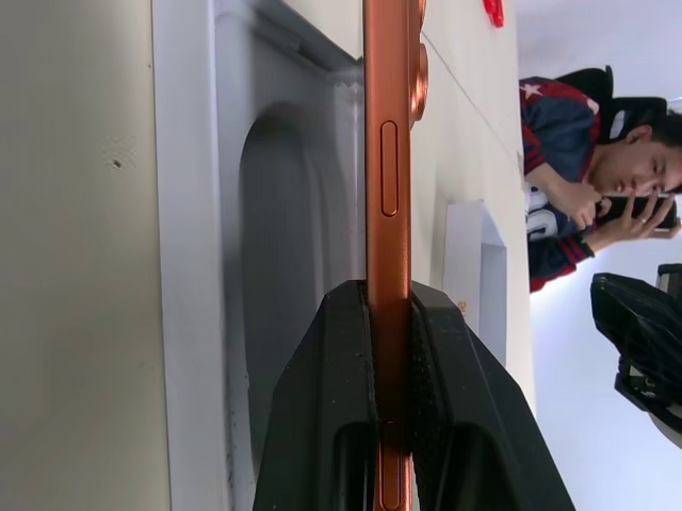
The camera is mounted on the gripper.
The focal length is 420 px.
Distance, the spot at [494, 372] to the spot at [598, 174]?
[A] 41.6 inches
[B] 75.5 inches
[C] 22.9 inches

[A]

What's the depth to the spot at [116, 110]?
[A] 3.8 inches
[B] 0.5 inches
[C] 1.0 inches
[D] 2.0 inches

[A]

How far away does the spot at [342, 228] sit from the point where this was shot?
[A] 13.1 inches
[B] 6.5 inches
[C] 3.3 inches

[B]

